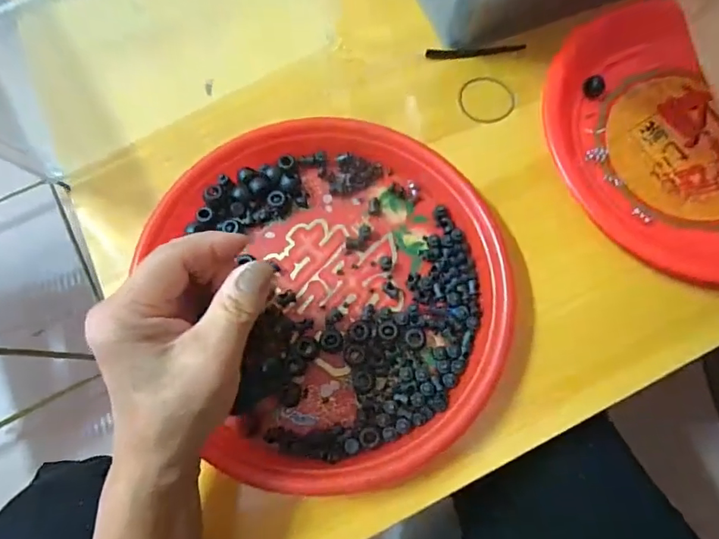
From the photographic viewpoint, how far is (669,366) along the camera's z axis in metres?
0.30

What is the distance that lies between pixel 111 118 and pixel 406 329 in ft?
0.93

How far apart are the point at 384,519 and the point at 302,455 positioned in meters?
0.06

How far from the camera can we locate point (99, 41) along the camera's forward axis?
0.38 metres

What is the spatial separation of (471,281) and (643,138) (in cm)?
18.2

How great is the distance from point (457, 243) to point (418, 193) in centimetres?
4.7

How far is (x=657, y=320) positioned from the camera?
0.31 metres

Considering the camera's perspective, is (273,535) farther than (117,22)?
No

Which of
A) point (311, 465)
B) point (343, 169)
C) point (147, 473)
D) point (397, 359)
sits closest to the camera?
point (147, 473)

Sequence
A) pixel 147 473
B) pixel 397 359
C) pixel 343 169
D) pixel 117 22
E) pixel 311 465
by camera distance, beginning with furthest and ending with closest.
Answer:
pixel 117 22
pixel 343 169
pixel 397 359
pixel 311 465
pixel 147 473

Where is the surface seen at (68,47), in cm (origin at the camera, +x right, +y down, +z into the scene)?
(-23.1, -17.6, 37.4)

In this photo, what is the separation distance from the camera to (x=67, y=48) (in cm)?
37.4

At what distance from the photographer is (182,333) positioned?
0.21 m

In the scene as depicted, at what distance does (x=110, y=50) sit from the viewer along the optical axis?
0.38 metres

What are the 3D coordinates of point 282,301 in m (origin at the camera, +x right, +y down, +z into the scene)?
(-0.052, 0.021, 0.317)

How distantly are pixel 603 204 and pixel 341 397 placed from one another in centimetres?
23.0

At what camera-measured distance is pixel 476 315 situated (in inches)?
12.19

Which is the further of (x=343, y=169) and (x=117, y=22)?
(x=117, y=22)

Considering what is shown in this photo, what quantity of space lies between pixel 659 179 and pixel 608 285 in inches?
3.75

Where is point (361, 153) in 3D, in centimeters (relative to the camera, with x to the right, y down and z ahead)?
(0.2, -8.6, 34.9)

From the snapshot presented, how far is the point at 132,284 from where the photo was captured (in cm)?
20.5

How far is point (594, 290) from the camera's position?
1.087 ft
